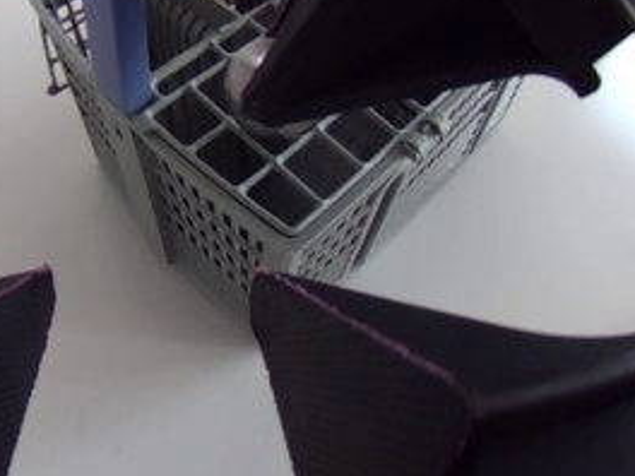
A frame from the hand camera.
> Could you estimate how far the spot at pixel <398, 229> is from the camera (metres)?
0.289m.
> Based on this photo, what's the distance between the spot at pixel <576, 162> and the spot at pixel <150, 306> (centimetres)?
27.5cm.
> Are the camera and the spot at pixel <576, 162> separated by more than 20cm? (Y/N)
Y.
